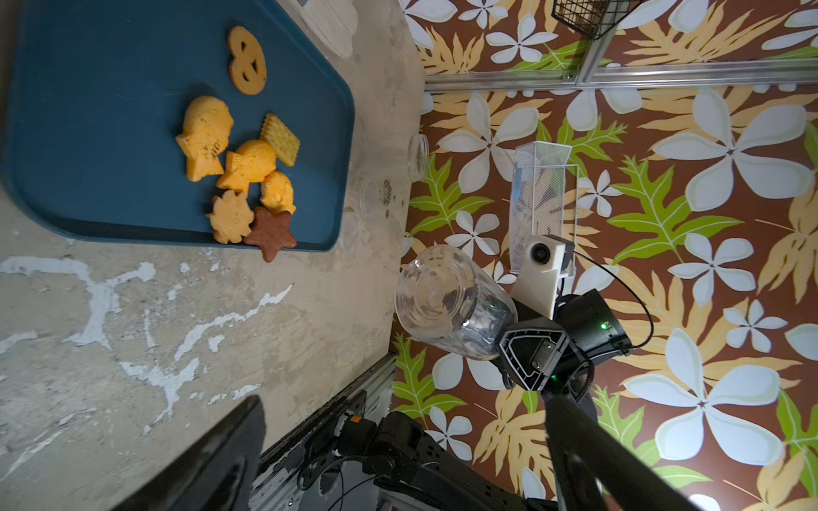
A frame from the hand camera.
Input: Imagine arms parked at each side of the frame. Which arm, left or right, would need to stretch less to reach the tray seen at column 115, row 64?
Output: left
Input: Would shoving the brown star seen at column 271, row 236 rightward bring it closer to the middle of the picture?
Output: yes
